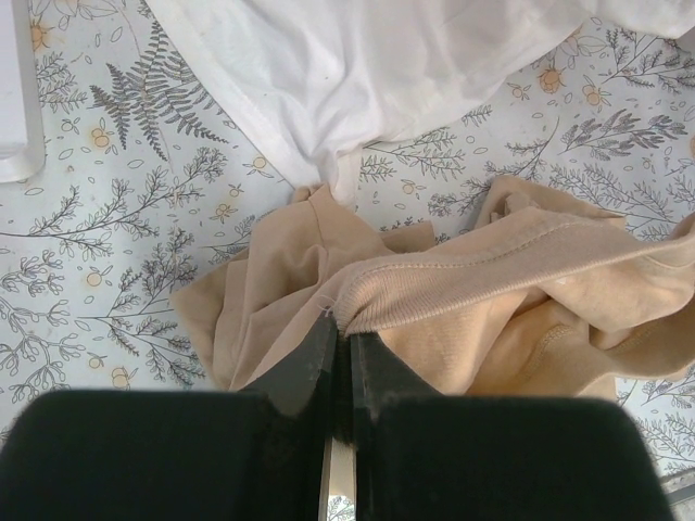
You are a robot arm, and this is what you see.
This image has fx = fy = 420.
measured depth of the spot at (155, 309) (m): 0.28
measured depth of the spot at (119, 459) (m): 0.03
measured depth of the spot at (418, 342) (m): 0.16
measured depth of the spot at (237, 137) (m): 0.29
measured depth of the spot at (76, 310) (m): 0.28
